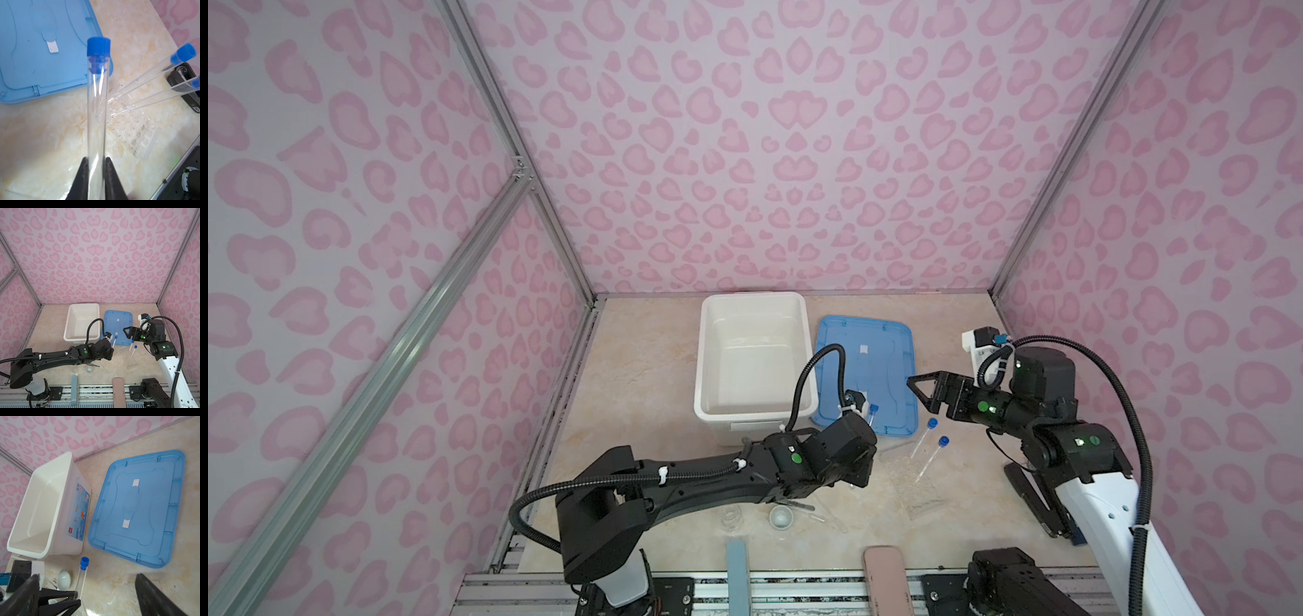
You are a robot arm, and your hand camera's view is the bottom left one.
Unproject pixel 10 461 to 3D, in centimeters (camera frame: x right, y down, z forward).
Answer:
(-61.4, -35.0, 69.5)

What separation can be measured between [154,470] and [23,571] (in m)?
0.426

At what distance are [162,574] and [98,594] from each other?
0.184 metres

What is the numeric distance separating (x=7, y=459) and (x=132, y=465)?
0.809m

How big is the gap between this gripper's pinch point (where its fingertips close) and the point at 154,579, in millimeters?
262

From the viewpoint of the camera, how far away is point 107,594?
12.82 inches

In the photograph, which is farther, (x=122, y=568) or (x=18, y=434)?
(x=18, y=434)

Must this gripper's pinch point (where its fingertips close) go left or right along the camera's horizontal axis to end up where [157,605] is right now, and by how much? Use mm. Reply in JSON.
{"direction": "right", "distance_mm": 46}

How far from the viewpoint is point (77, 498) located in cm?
38.3

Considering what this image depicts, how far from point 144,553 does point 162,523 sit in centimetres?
8.7

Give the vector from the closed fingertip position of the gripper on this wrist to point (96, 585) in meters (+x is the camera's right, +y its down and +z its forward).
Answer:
(0.000, 0.151, 0.253)

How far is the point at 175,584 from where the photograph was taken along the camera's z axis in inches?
10.74

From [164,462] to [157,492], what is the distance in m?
0.101

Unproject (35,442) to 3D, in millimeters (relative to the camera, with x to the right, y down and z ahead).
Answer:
(-360, -385, 585)

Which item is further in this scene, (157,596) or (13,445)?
(13,445)

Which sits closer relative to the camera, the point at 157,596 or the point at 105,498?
the point at 157,596

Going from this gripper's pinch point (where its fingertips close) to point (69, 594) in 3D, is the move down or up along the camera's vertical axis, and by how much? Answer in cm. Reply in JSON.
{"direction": "down", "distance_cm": 9.7}

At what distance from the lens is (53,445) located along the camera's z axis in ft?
1.936

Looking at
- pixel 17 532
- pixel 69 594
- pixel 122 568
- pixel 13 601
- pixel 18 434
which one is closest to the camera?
pixel 13 601

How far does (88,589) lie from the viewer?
0.353 metres

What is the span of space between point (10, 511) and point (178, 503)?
0.909 m

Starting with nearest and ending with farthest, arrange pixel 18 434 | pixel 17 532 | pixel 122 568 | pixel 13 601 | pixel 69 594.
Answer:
pixel 13 601
pixel 69 594
pixel 122 568
pixel 17 532
pixel 18 434

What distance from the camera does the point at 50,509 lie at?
20.14 inches

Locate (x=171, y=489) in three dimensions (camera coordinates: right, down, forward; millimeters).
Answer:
(197, -69, 343)

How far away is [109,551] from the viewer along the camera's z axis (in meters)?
0.356

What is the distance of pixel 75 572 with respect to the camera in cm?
39.4

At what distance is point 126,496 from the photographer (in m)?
0.400
